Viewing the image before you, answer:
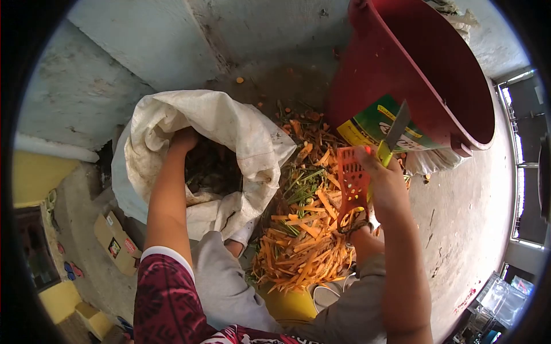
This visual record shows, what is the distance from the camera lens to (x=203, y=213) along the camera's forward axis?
41.5 centimetres

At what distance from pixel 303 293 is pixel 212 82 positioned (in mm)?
912

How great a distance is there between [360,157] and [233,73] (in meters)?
0.70

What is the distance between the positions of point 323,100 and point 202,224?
24.42 inches

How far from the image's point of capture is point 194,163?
562mm

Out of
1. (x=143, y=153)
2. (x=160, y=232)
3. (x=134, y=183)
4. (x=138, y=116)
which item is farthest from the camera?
(x=143, y=153)

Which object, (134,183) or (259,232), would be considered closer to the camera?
(134,183)

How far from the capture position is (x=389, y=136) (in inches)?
14.01

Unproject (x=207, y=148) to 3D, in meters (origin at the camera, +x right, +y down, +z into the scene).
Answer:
(-0.250, -0.095, 0.545)

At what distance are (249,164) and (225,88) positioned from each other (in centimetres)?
48.6

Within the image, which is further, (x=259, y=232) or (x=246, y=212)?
(x=259, y=232)

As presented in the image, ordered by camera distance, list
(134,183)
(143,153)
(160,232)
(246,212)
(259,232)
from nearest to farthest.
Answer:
(160,232), (134,183), (143,153), (246,212), (259,232)

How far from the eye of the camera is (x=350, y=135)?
51.9 cm

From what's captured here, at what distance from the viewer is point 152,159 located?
1.152 ft

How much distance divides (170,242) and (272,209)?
1.498ft

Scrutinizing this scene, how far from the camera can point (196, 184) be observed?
55.2 centimetres

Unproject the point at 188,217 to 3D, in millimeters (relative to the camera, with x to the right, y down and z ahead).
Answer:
(-223, 97, 372)

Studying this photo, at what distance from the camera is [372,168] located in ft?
0.60

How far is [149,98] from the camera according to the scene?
0.22 m

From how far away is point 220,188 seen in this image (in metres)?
0.62

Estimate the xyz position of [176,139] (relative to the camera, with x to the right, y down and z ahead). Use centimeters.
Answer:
(-28.6, -10.2, 40.8)

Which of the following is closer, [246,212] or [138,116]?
[138,116]

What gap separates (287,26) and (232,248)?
857 mm
